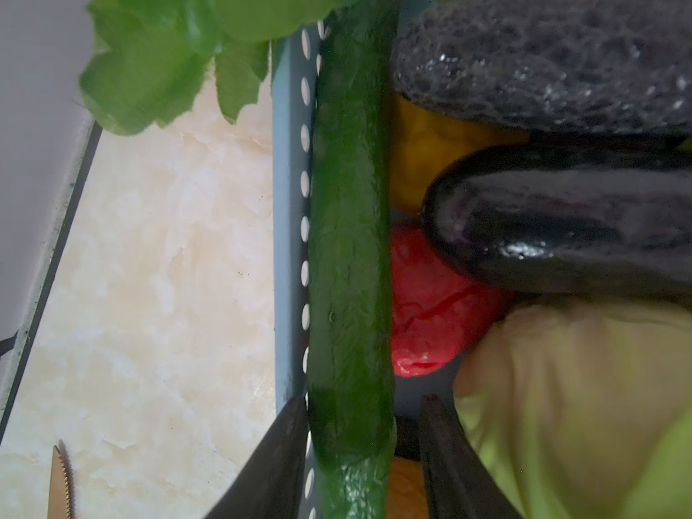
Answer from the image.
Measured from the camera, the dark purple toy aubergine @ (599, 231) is seventy-four millimetres away.
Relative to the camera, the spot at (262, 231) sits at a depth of one hundred eighty-five millimetres.
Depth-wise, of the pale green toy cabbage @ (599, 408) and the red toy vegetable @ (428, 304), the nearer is the pale green toy cabbage.
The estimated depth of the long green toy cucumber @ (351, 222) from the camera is eighty-eight millimetres.
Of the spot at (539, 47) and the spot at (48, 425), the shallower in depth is the spot at (539, 47).
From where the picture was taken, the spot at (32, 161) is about two hundred thirty-three millimetres away.
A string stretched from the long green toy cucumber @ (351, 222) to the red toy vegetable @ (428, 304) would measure forty-seven millimetres.
